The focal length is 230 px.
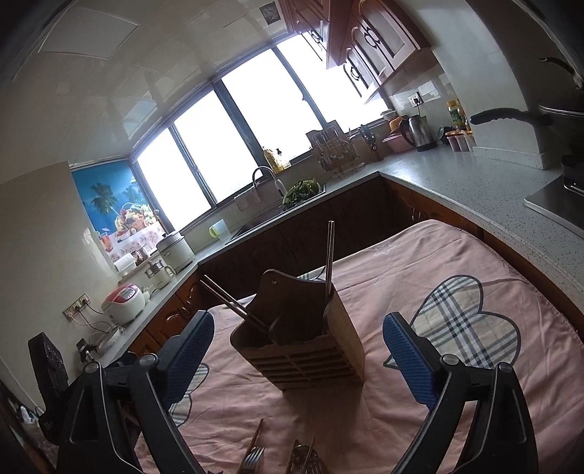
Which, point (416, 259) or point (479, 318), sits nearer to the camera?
point (479, 318)

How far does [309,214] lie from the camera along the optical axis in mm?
1361

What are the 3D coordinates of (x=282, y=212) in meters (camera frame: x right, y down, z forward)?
(-0.103, -0.271, 1.584)

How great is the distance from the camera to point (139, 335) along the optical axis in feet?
3.007

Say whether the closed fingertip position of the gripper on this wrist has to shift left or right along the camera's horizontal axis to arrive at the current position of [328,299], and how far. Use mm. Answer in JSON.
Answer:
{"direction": "right", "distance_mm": 37}

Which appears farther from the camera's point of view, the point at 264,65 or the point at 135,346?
the point at 264,65

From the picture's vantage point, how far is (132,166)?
79.23 inches

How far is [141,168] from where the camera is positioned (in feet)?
6.890

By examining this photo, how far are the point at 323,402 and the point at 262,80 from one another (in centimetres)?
232.1

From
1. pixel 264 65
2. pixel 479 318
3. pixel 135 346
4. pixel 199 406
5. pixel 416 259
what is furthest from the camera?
pixel 264 65

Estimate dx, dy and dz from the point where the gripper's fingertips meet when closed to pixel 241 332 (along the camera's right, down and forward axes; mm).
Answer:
(-79, 81, 170)

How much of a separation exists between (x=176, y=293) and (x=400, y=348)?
150.3 centimetres

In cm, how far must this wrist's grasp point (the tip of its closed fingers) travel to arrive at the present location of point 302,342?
14.1

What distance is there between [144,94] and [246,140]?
109.9cm

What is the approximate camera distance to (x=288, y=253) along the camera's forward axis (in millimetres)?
1488

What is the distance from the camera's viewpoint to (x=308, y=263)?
1.504 metres

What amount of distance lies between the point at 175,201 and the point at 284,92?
1638mm

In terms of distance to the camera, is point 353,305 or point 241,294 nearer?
point 353,305

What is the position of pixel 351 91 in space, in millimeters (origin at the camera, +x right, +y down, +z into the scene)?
(482, -1395, 1576)

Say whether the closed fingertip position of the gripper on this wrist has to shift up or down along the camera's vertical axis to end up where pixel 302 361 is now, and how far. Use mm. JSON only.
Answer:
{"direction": "down", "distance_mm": 108}

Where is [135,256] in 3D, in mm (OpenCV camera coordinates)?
(-1445, 60, 1634)

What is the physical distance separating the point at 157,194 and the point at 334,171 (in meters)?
2.017

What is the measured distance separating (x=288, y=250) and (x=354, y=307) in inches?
42.49

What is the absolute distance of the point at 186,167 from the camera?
207.1 cm

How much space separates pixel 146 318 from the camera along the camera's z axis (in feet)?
3.308

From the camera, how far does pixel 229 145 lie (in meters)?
1.959

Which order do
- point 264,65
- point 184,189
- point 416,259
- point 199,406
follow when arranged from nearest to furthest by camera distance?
point 199,406 → point 416,259 → point 264,65 → point 184,189
